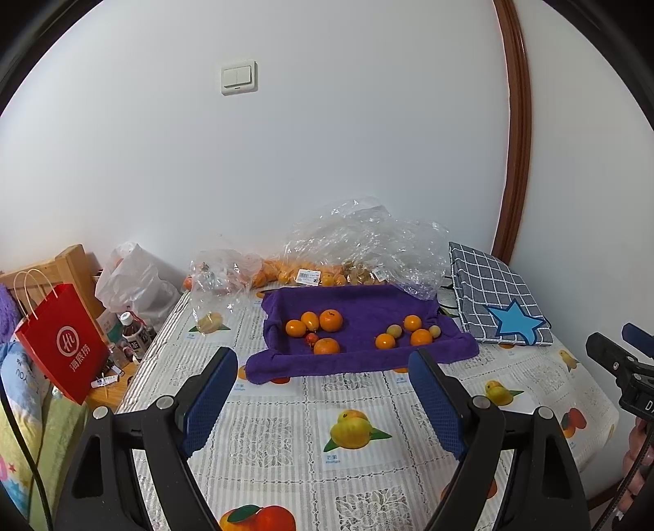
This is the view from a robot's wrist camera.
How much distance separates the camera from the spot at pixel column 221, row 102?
46.4 cm

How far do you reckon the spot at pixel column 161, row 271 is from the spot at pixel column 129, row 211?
22.3 cm

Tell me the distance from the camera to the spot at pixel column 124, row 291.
51.0 cm

